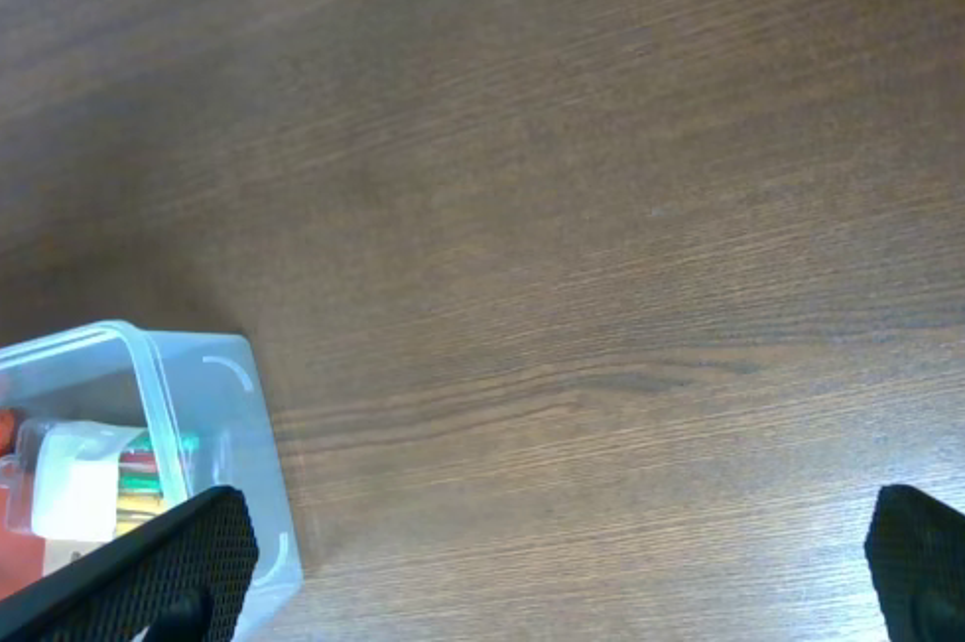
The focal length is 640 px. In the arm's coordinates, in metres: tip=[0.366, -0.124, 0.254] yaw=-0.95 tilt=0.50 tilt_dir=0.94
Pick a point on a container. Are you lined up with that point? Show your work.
Container: pixel (166, 383)
Going straight down, the gripper lands at: (635, 370)
Error right in the image ≈ -0.226 m
Error up in the image ≈ -0.003 m
Image right, in the arm's axes = (cos(yaw), sin(yaw)) = (cos(-0.95), sin(-0.95)) = (0.582, -0.813)
Image up, in the arm's axes = (-sin(yaw), cos(yaw)) = (0.813, 0.582)
Move = error right · image right + error up · image up = -0.226 · (0.582, -0.813) + (-0.003) · (0.813, 0.582) = (-0.134, 0.182) m
Goal = tip + move = (0.366, -0.124) + (-0.134, 0.182) = (0.232, 0.058) m
Length of the move = √((-0.134)² + 0.182²) = 0.226 m
Lined up (within 0.02 m)? 0.226 ≥ 0.02, so no
